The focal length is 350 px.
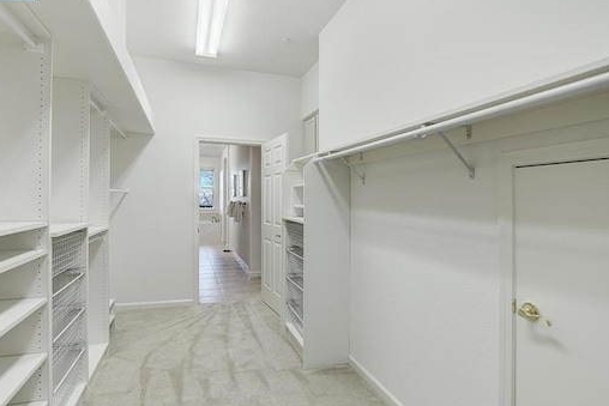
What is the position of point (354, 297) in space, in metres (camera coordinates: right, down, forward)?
(0.40, 0.79, 2.85)

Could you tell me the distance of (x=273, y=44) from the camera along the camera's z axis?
4.07 metres

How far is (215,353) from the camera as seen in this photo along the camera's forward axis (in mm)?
3048

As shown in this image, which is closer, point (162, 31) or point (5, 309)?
point (5, 309)

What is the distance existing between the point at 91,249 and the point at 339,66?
8.85ft

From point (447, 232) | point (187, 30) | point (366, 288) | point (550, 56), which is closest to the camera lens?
point (550, 56)

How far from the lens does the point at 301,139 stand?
5086 millimetres

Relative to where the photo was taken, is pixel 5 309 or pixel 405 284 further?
pixel 405 284

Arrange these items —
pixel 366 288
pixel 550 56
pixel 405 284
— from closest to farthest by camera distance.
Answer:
pixel 550 56
pixel 405 284
pixel 366 288

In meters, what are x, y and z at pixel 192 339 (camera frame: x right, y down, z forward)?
(-1.12, 1.37, 3.35)

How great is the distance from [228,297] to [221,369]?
2135 millimetres

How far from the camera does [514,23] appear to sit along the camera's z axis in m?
1.44

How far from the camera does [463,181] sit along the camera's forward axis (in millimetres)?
1759

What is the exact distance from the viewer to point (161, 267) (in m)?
4.38

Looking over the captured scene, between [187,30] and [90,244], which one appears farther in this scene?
[187,30]

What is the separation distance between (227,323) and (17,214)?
8.56ft

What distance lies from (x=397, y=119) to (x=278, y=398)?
2.05 meters

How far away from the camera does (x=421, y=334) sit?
6.67 feet

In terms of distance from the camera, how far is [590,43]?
1.18 meters

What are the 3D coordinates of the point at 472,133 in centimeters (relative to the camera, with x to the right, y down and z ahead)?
(78, -32, 167)

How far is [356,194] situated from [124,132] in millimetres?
3002

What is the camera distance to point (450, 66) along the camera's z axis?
180cm

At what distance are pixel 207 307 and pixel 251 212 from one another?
8.58ft
